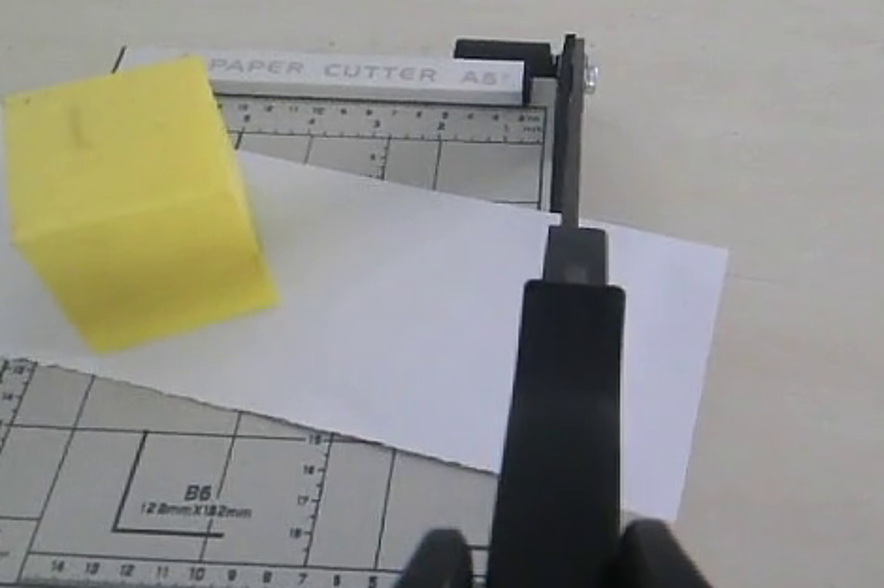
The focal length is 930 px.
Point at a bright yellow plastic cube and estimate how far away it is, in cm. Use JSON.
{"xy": [130, 210], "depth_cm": 26.4}
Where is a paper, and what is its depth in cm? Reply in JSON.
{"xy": [385, 345], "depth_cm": 30.7}
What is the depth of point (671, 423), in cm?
32.8
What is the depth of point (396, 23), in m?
0.455
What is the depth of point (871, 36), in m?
0.440
